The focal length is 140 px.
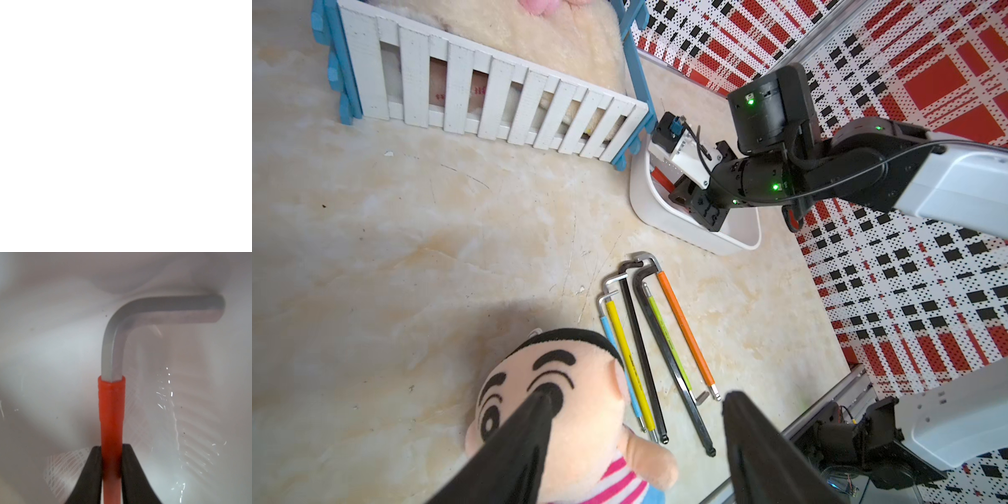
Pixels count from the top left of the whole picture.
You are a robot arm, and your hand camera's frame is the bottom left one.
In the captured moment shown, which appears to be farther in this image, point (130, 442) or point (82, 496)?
point (130, 442)

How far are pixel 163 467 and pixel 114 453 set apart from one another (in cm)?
10.8

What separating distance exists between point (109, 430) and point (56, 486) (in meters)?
0.066

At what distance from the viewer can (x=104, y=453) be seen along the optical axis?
7.9 cm

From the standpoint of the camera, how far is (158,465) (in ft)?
0.512

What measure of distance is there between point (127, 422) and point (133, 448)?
1.11 inches

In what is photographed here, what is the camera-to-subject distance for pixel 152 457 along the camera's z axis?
14.7 cm

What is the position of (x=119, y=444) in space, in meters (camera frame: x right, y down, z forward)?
(-0.004, 0.034, 0.079)

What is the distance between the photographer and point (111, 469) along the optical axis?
8.0 cm

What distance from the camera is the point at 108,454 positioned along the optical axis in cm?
7.9

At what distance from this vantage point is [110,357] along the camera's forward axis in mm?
64

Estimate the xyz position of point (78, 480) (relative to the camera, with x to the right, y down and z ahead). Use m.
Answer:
(-0.022, 0.045, 0.064)

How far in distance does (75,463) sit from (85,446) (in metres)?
0.014

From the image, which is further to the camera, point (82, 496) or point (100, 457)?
point (100, 457)

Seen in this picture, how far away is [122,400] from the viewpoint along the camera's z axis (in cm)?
7.4

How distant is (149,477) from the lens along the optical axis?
15.3 centimetres
